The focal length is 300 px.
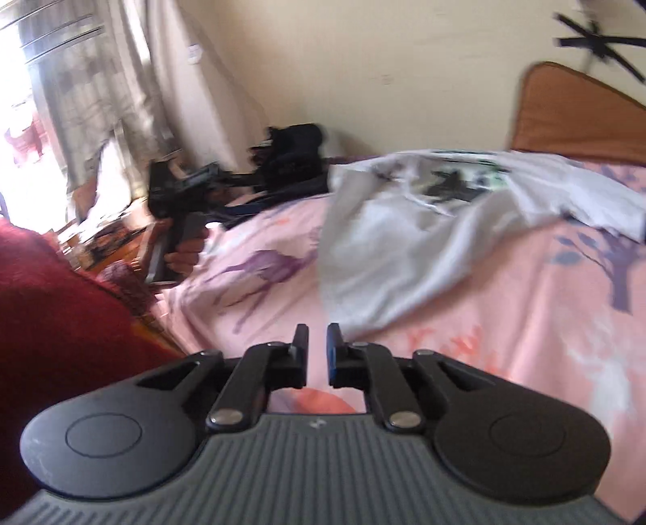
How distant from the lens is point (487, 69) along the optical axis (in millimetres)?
456

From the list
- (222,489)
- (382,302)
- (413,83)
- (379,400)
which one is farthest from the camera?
(413,83)

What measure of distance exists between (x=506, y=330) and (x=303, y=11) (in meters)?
0.90

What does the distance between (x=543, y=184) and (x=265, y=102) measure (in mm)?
930

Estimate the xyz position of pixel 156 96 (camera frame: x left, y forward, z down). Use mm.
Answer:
(664, 1016, -686)

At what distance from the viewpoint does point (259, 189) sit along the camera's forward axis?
0.80 m

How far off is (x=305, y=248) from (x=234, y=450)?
1.331 ft

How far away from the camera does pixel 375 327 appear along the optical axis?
26.5cm

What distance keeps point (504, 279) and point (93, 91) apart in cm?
252.4

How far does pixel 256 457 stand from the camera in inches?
1.77

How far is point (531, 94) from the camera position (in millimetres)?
410

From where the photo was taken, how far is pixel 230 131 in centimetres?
98.4

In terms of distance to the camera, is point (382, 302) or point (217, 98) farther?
point (217, 98)

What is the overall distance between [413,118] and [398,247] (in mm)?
458

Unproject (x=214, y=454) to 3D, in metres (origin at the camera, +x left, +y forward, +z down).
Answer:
(0.018, 0.045, 0.035)

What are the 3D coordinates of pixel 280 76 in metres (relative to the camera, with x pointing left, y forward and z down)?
(0.107, 0.852, -0.592)

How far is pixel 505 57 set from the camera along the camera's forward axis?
0.41 meters

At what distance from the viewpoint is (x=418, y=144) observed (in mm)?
687

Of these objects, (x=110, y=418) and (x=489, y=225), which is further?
(x=489, y=225)

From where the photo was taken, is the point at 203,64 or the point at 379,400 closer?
the point at 379,400

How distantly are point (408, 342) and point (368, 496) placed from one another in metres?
0.21

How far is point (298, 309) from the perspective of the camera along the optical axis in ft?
1.08

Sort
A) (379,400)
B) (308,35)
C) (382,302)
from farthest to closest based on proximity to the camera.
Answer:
1. (308,35)
2. (382,302)
3. (379,400)
